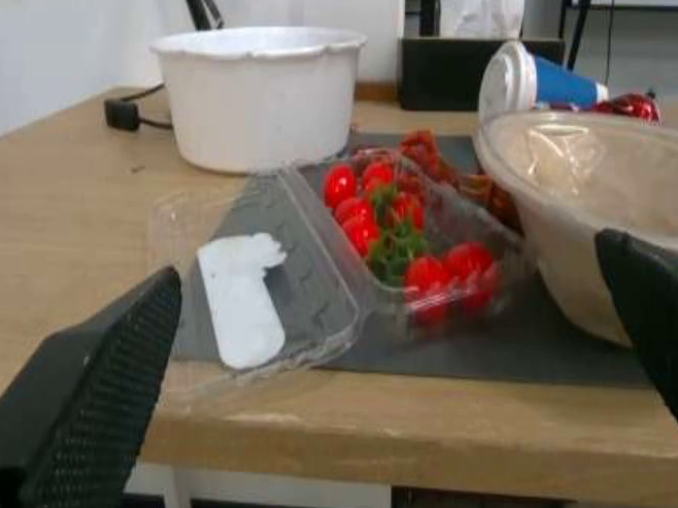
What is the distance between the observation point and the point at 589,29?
106.09 inches

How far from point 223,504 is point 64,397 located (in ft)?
3.724

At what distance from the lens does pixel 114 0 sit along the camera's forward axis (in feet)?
2.746

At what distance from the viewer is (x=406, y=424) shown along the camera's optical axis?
225mm

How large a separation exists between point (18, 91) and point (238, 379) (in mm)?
896

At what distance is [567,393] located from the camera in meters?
0.240

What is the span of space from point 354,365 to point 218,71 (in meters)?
0.277

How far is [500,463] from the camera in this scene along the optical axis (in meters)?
0.218

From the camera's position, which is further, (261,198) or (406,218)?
(261,198)

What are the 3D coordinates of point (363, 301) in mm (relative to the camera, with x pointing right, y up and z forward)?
(13, -18, 249)

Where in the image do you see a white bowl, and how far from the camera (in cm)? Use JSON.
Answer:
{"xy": [258, 94], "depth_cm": 45.6}

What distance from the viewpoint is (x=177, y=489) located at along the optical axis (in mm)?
1029

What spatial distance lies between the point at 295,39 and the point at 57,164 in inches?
11.66

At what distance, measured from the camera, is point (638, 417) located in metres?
0.226

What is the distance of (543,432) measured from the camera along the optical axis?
0.220 meters

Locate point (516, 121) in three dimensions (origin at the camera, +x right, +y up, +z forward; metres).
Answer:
(0.131, 0.073, 0.364)

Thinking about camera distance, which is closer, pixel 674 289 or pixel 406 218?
pixel 674 289

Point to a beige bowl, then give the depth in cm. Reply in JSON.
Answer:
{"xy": [642, 202], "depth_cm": 31.9}

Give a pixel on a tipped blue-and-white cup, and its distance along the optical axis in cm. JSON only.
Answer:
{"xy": [534, 81], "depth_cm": 50.6}

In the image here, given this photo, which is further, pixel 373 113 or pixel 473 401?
pixel 373 113
